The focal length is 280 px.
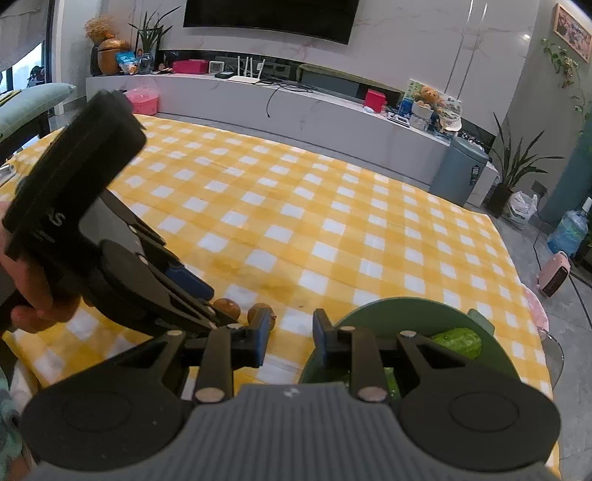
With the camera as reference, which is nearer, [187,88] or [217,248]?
[217,248]

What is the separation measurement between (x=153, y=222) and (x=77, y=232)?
0.779ft

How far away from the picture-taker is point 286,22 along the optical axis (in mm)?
1356

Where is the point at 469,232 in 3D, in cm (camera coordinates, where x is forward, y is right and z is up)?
(46.6, 34.8, 3.0)

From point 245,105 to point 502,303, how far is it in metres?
1.759

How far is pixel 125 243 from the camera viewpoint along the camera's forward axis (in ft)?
0.465

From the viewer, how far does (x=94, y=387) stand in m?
0.050

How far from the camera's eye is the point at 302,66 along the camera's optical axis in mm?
1615

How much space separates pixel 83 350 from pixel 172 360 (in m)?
0.202

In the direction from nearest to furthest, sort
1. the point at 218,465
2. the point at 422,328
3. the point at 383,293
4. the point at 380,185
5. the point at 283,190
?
the point at 218,465 → the point at 422,328 → the point at 383,293 → the point at 283,190 → the point at 380,185

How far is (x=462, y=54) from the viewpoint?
1.211m

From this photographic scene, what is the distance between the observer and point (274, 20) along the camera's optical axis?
1362 mm

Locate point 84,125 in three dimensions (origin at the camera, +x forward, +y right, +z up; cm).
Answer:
(8.0, -8.3, 4.9)

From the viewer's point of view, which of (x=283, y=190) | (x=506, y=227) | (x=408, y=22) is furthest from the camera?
(x=506, y=227)

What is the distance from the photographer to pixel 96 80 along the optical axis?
1680 mm

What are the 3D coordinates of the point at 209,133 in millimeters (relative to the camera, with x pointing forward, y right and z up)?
(560, -182, 254)

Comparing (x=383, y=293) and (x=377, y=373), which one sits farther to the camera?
(x=383, y=293)

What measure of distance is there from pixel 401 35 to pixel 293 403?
6.450 feet

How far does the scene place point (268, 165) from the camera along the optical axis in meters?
0.489

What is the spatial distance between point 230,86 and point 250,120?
0.898 ft

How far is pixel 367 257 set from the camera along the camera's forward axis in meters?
0.353

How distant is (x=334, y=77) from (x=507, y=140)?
4.311 ft

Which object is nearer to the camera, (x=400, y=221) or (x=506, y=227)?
(x=400, y=221)
